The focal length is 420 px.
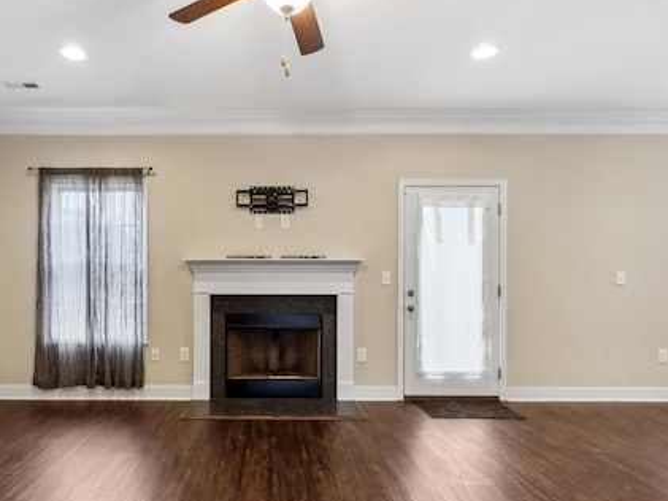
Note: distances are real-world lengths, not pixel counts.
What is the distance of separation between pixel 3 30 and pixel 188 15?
1421mm

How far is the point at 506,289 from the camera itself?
4.27m

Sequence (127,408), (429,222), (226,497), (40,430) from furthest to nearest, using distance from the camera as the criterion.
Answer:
1. (429,222)
2. (127,408)
3. (40,430)
4. (226,497)

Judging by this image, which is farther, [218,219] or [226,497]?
[218,219]

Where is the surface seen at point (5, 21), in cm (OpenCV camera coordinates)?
(-195, -136, 233)

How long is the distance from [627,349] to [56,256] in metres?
5.41

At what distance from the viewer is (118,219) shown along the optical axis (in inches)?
145

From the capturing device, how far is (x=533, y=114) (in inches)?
170

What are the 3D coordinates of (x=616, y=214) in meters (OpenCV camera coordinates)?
(2.58, -0.31, 4.49)

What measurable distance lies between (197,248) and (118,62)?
1.65m

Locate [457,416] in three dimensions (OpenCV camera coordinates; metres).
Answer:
(1.00, 1.41, 3.68)

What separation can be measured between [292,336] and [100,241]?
2.02 m

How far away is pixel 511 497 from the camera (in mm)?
2354

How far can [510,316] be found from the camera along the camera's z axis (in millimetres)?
4261

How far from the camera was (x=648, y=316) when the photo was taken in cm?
446

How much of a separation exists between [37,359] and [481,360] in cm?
416

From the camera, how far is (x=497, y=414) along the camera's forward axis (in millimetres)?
3760

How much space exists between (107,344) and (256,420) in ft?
5.16

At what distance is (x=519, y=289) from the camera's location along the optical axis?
169 inches

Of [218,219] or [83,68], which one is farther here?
[218,219]

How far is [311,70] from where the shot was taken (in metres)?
3.21

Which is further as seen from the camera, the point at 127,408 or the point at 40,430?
the point at 127,408

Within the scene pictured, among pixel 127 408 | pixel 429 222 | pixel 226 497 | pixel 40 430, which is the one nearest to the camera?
pixel 226 497
